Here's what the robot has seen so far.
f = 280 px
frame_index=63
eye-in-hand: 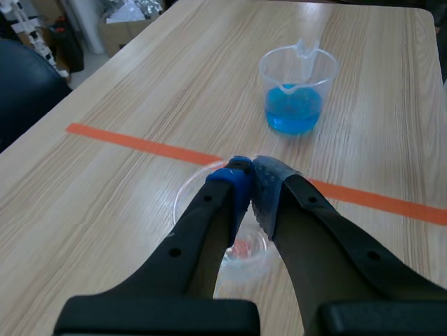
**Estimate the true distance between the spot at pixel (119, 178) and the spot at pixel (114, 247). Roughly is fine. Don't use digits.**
ninety-six millimetres

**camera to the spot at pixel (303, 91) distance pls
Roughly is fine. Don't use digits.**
three hundred twenty-two millimetres

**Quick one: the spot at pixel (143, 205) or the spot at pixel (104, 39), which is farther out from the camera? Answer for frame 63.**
the spot at pixel (104, 39)

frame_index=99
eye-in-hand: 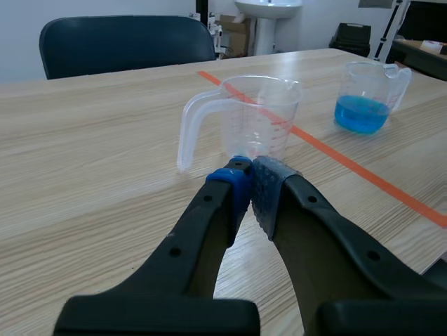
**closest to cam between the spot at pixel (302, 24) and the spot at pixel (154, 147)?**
the spot at pixel (154, 147)

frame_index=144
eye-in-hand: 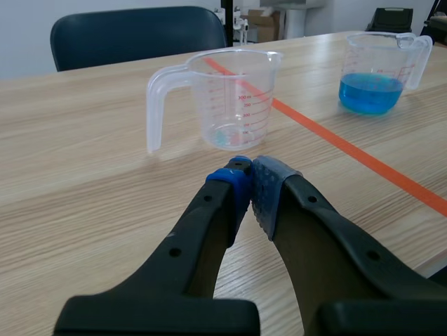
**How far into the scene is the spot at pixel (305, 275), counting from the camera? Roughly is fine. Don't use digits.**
ninety-nine millimetres

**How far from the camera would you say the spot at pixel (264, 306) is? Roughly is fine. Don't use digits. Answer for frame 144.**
one hundred sixty-one millimetres

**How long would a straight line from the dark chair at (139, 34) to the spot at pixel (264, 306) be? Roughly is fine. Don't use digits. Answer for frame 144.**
six hundred ninety-two millimetres

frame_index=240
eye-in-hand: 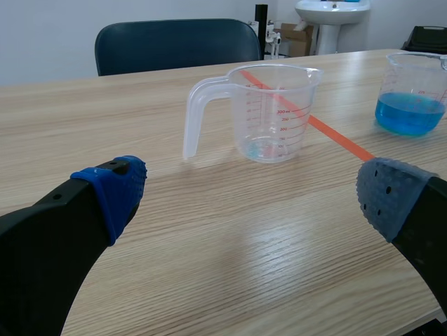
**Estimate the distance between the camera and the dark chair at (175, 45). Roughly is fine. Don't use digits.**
six hundred ninety-nine millimetres

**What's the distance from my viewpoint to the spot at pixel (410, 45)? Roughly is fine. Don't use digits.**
one thousand eight hundred ninety-five millimetres

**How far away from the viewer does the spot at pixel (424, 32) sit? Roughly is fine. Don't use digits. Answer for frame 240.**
one thousand eight hundred thirty-nine millimetres

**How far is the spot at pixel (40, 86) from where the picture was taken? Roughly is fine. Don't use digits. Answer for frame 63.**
five hundred forty-seven millimetres

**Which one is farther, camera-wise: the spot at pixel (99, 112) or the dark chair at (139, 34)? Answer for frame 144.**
the dark chair at (139, 34)

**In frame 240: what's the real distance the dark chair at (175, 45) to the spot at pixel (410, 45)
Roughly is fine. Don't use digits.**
one thousand nine hundred thirty-two millimetres

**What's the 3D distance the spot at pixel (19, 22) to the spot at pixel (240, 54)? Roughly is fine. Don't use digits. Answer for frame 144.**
one thousand six hundred sixty millimetres

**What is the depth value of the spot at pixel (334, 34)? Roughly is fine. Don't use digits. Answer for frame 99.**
two thousand three hundred millimetres

